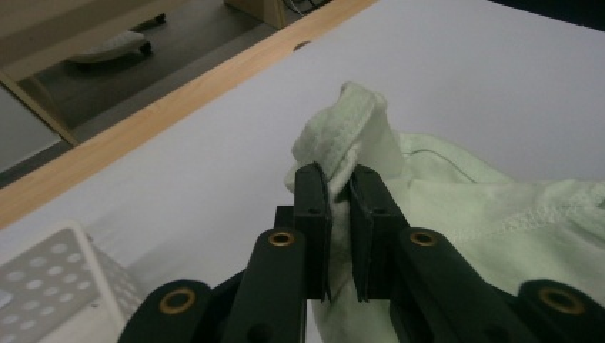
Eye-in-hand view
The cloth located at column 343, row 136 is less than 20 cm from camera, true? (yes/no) Yes.
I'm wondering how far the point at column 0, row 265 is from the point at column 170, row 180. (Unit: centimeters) About 15 cm, straight-line.
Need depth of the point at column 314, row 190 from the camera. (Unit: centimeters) I'd say 9 cm.
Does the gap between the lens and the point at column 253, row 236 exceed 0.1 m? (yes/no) Yes.
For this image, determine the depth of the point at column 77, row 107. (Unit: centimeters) It's about 144 cm away.
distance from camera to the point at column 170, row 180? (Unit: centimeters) Approximately 34 cm.
